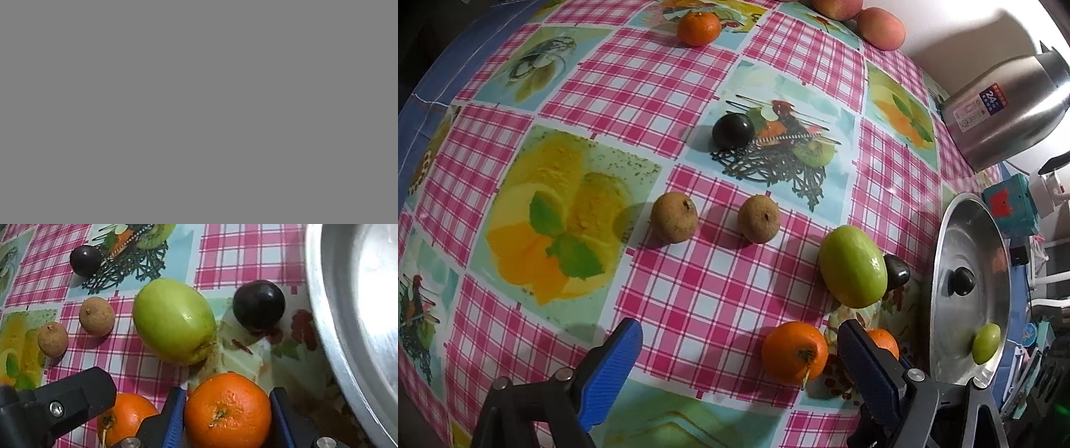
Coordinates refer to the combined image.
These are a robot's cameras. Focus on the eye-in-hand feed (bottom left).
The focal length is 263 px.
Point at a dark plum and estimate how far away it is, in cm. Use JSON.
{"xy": [259, 305], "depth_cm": 12.7}
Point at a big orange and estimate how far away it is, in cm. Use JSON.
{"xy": [228, 417], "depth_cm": 10.2}
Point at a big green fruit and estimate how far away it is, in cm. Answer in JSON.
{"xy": [175, 321], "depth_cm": 11.8}
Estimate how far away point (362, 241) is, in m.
0.14
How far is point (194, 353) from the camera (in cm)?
12.4
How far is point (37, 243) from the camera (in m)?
0.25
